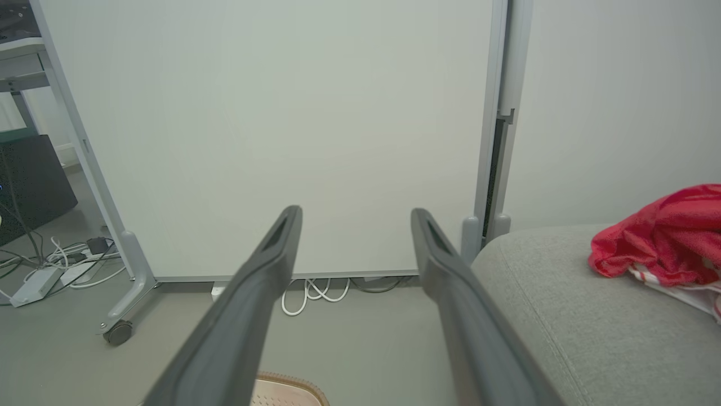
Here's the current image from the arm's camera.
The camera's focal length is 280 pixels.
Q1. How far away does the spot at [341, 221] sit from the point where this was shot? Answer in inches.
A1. 28.2 in

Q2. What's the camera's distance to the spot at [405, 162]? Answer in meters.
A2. 0.647 m

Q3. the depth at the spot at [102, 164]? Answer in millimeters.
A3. 683 mm

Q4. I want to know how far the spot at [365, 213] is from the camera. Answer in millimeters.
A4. 706 mm

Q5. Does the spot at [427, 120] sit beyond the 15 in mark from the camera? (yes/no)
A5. yes

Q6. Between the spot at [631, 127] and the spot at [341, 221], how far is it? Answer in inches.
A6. 27.6 in

